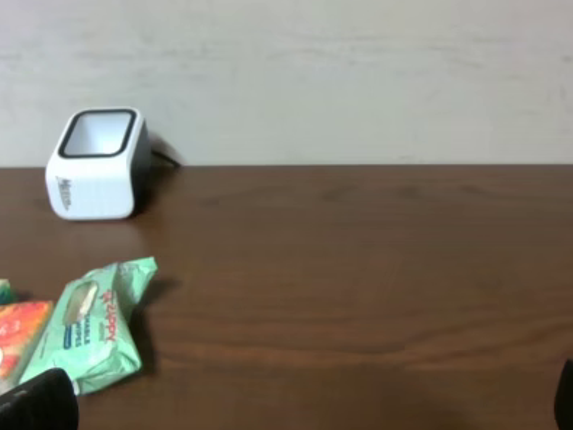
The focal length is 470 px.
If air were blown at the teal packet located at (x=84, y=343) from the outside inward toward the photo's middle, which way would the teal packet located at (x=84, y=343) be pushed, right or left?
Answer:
right
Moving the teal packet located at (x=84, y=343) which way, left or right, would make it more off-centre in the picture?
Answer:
left
